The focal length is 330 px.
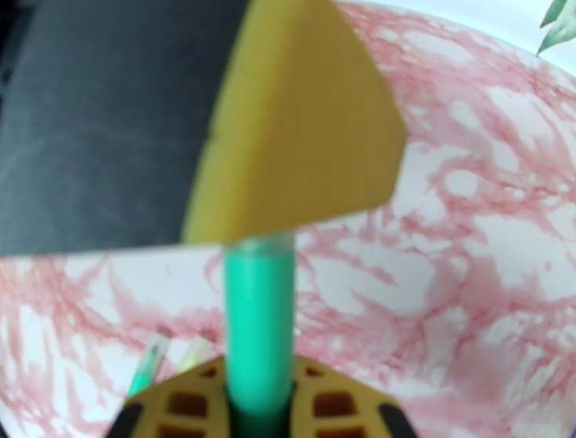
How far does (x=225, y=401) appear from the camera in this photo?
0.064 m

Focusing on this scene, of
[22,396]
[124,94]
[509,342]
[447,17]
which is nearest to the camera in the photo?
[124,94]

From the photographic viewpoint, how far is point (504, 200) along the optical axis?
0.216 metres

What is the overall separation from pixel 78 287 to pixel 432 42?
449 mm

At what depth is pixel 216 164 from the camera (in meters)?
0.030

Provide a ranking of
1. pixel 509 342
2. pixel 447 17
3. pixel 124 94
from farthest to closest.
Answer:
pixel 447 17, pixel 509 342, pixel 124 94

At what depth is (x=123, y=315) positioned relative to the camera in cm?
23.9

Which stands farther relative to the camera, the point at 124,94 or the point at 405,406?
the point at 405,406

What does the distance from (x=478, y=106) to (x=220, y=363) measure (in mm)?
301

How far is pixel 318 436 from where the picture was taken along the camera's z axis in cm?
5.7

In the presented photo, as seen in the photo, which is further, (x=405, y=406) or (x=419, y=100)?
(x=419, y=100)

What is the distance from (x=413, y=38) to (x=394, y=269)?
0.259m

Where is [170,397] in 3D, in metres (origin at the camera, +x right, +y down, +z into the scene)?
(-0.027, 0.042, 0.064)

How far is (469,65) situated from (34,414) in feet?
1.950

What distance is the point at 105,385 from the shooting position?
21.5cm

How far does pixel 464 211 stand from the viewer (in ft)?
0.721

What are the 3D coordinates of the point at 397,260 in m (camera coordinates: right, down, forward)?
(0.076, 0.029, 0.217)

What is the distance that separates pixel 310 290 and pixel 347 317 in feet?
0.107

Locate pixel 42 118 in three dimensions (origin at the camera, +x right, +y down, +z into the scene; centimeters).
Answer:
(-2.7, -1.1, 2.7)

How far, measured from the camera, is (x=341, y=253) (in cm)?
22.7

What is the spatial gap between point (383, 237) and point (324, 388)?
16.9 cm

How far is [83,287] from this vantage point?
0.845 feet

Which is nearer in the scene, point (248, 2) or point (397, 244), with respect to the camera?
point (248, 2)
